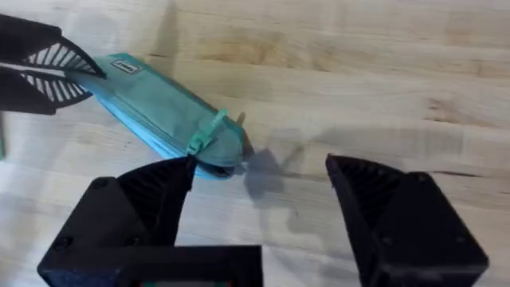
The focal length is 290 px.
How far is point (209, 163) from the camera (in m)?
0.30
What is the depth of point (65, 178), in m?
0.42
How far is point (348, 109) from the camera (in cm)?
36.2
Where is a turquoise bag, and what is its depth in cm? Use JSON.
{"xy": [172, 119], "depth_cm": 30.9}
